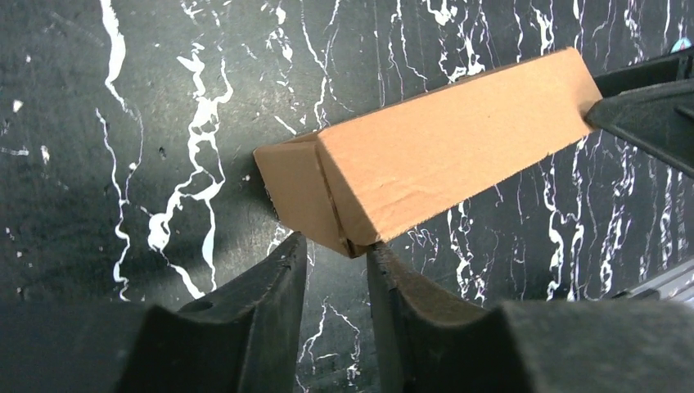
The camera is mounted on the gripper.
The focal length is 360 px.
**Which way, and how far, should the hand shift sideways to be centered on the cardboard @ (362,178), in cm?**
1.1 right

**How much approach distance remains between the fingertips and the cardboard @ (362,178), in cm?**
1.2

